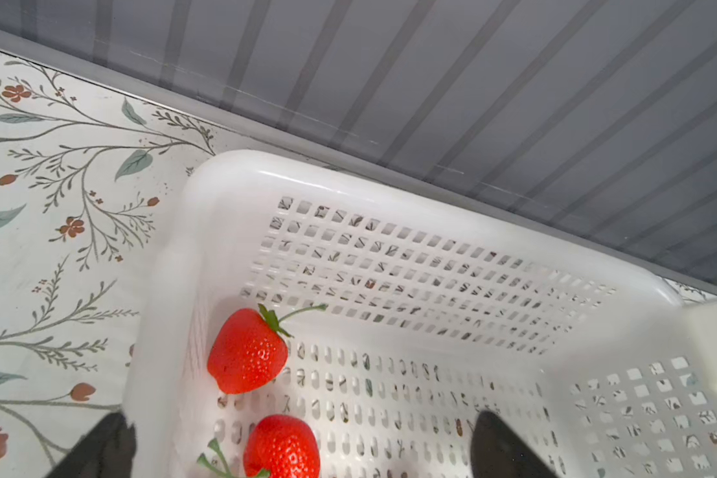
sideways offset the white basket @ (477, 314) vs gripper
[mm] 122 mm to the right.
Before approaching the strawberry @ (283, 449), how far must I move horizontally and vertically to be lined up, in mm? 7 mm to the left and 110 mm down in the gripper frame.
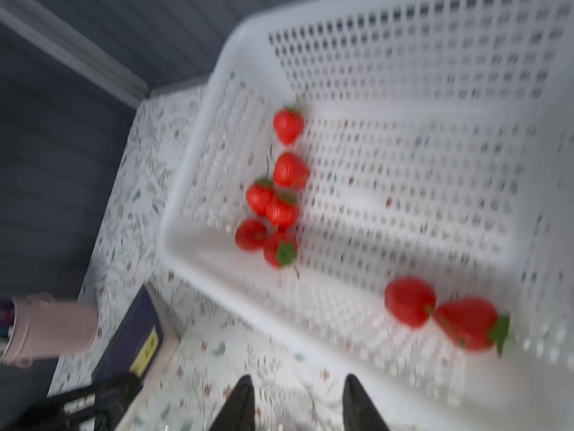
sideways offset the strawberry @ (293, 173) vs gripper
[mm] 12 mm to the left.
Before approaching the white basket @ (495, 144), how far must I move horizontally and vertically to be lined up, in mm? 169 mm to the right and 49 mm up in the gripper frame.
